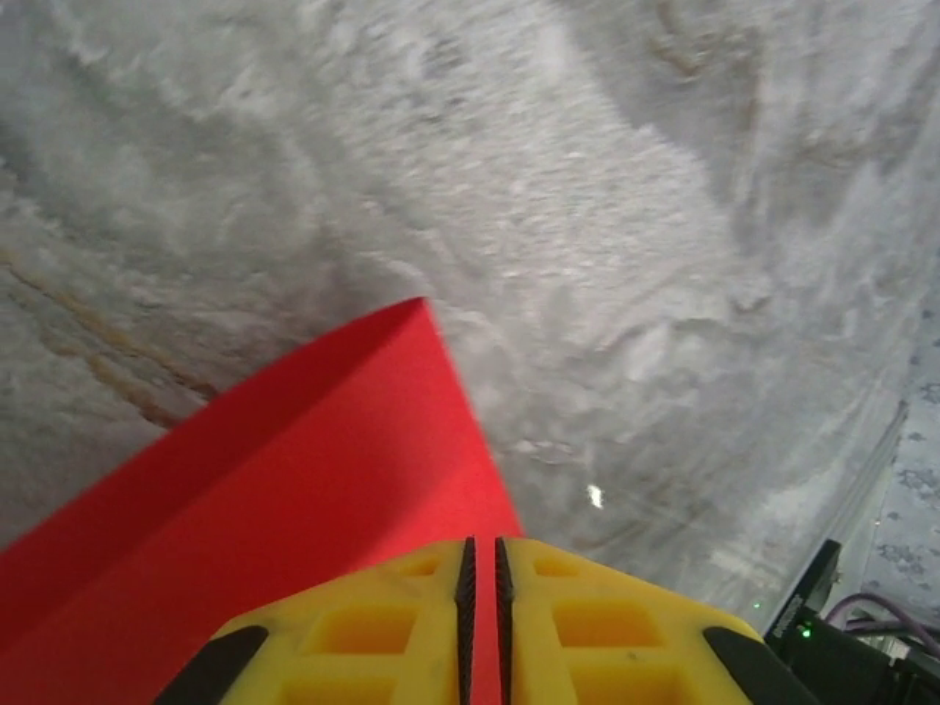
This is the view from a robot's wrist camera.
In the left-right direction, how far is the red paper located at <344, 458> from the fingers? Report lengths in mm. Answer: For the red paper located at <344, 458>: 24 mm left.
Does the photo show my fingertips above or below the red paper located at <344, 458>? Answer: In the photo, the fingertips are below the red paper located at <344, 458>.
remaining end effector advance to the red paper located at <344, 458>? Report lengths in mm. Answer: Approx. 12 mm.
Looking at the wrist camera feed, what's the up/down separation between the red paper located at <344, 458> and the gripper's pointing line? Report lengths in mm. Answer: Estimate: 13 mm up.
